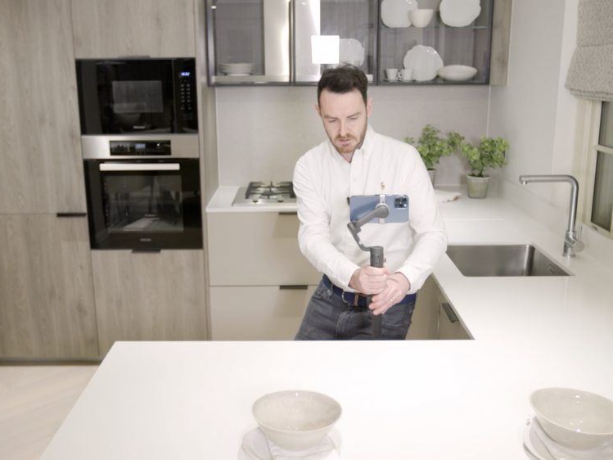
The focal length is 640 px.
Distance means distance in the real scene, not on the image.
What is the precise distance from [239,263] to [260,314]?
1.02 feet

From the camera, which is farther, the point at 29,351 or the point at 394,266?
the point at 29,351

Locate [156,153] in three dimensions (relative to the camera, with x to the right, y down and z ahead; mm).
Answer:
(-756, -386, 3222)

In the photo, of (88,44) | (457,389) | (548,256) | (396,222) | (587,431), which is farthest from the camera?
(88,44)

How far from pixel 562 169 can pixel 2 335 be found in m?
2.97

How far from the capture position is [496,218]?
3.14 meters

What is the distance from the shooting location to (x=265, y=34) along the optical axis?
11.2 ft

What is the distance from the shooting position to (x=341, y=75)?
2008mm

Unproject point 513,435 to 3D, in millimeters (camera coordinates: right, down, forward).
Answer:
(401, 397, 1248)

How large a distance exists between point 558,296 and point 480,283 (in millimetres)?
254

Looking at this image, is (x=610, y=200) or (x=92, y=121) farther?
(x=92, y=121)

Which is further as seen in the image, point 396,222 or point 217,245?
point 217,245

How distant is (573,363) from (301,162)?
3.66 feet

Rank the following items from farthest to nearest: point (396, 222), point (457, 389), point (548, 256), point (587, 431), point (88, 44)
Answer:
1. point (88, 44)
2. point (548, 256)
3. point (396, 222)
4. point (457, 389)
5. point (587, 431)

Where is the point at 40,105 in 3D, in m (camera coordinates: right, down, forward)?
(-1.31, -0.61, 3.13)

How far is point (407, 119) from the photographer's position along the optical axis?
12.7ft

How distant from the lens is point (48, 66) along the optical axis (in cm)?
308

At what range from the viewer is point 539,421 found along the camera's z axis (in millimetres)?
1182

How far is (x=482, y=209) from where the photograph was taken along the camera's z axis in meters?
3.34

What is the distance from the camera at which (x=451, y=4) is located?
3400 millimetres

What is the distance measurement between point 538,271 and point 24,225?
2.50 metres

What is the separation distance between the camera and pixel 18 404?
10.2 ft

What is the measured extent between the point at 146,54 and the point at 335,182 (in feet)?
4.59
